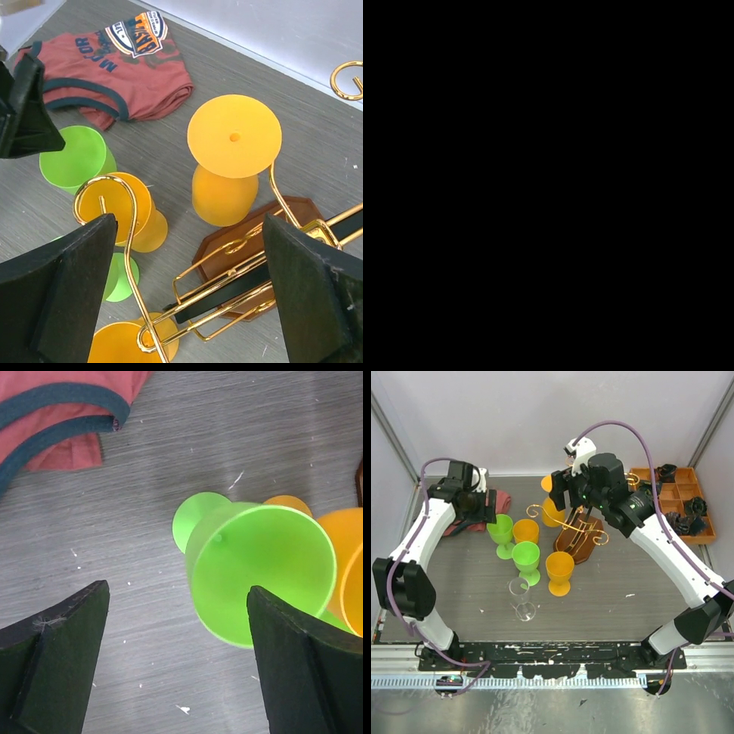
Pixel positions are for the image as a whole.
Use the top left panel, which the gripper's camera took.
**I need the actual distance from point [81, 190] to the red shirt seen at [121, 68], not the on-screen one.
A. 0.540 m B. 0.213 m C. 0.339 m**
C

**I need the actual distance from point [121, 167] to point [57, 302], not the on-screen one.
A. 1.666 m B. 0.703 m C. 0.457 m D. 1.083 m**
C

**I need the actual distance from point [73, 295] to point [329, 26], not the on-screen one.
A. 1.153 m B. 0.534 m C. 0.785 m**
B

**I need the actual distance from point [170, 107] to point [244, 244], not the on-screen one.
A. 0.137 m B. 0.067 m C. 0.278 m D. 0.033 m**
C

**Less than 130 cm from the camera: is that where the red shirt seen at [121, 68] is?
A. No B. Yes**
B

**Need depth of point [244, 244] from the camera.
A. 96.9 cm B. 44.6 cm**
B

